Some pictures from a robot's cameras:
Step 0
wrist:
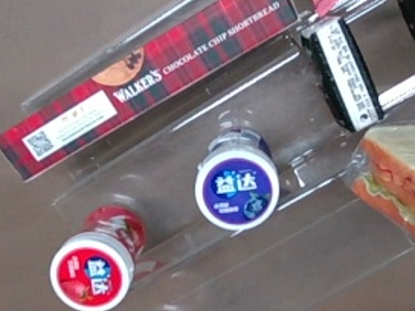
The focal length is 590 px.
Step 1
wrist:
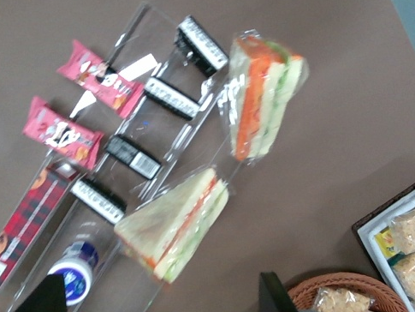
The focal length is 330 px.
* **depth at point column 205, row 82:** 21.8 inches
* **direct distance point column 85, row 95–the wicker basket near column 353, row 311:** 23.4 inches
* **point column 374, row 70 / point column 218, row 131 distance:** 11.8 inches
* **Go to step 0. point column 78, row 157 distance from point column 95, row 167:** 0.7 inches
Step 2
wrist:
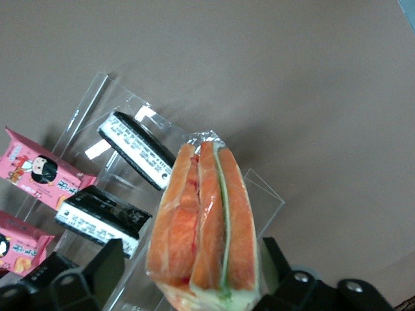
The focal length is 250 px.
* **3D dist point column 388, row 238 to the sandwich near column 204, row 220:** 14.7 inches
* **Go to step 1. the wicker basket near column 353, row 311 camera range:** 23.3 inches
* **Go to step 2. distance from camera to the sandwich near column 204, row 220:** 4.9 inches
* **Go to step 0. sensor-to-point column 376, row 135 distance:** 14.5 inches
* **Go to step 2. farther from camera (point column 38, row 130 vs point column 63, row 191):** point column 38, row 130
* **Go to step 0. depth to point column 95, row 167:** 21.9 inches
